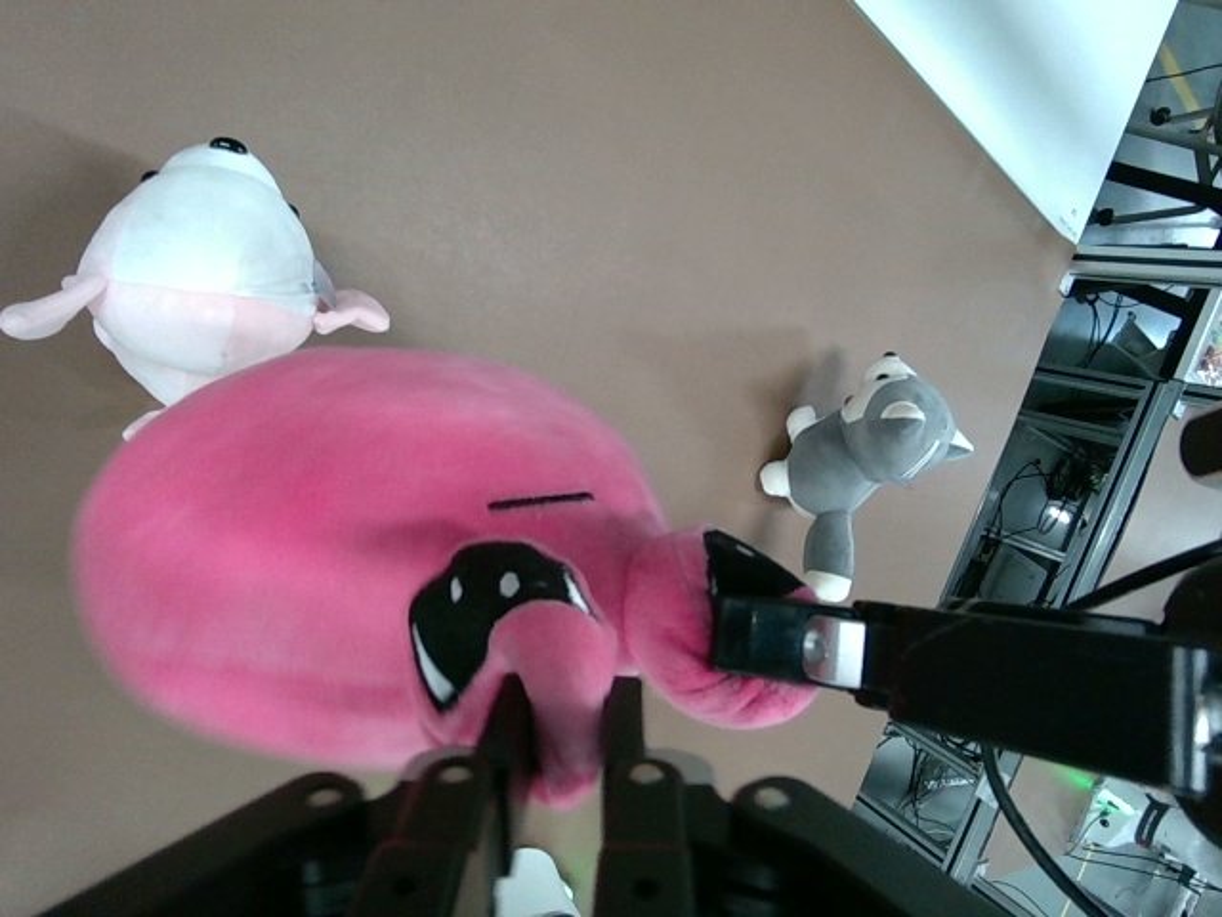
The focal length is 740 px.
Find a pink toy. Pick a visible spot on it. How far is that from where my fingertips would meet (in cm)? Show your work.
Where the fingertips would meet: pixel (570, 746), depth ~ 16.4 cm
Pink toy: pixel (350, 535), depth ~ 20.4 cm
Ahead = object depth - fingertip depth = 20.4 - 16.4 = 4.0 cm
Right of the fingertips ~ -6.3 cm
Down from the fingertips ~ -4.3 cm
Total distance = sqrt(ahead**2 + right**2 + down**2) = sqrt(4.0**2 + (-6.3)**2 + (-4.3)**2) = 8.6 cm
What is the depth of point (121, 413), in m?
0.465
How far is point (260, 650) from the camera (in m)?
0.198
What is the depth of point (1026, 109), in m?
0.935
